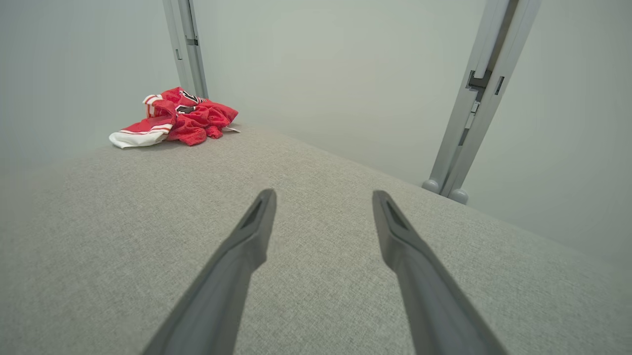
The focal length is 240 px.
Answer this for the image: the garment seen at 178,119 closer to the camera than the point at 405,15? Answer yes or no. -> Yes
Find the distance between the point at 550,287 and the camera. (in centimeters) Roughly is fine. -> 21 centimetres
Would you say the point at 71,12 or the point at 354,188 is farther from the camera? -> The point at 71,12
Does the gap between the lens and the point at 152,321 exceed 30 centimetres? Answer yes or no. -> No
